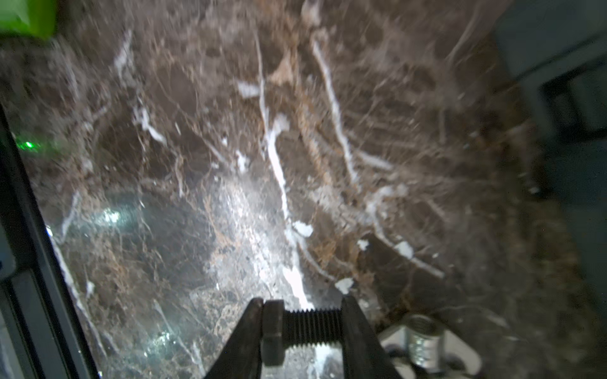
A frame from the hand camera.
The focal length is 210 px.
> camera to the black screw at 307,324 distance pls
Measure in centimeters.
About 8.8 centimeters
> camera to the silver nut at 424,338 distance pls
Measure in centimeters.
About 10.3 centimeters
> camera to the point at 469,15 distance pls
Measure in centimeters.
About 11.3 centimeters
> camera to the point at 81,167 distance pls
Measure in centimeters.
About 15.2 centimeters
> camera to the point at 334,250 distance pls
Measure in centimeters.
About 12.6 centimeters
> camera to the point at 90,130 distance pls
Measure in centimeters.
About 15.0 centimeters
